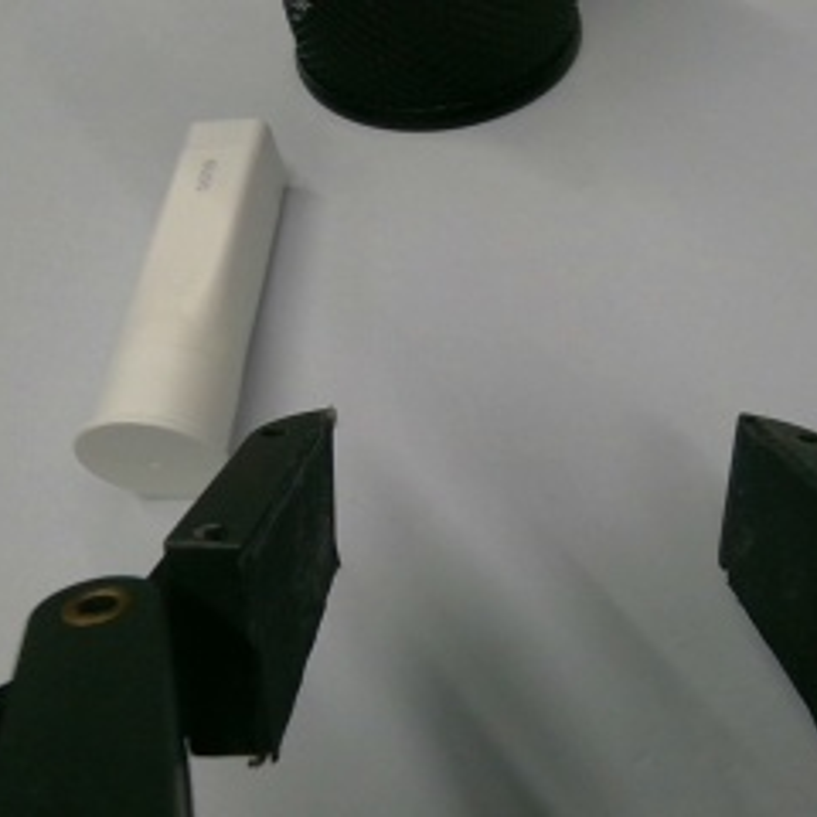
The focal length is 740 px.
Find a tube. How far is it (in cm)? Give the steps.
Position in the image: (192, 304)
Edges: (139, 286), (254, 328)
Size in pixels = √((254 - 139)² + (328 - 286)²) = 122 px
Actual size ≈ 2.3 cm
Depth = focal length · actual size / size in pixels = 740 · 2.3 / 122 = 14.0 cm
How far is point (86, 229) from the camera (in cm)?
18.6
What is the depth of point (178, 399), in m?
0.13
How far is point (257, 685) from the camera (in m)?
0.07
